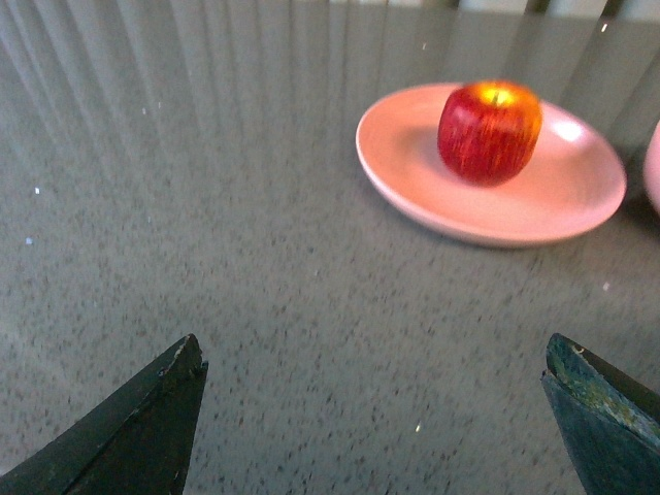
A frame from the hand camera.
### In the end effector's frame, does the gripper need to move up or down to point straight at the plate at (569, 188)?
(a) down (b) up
(a)

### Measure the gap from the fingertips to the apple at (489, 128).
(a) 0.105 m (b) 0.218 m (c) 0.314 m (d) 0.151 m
(b)

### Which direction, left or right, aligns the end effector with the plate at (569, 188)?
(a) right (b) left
(a)

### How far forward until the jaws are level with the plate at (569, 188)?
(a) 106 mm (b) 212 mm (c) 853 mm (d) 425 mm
(b)

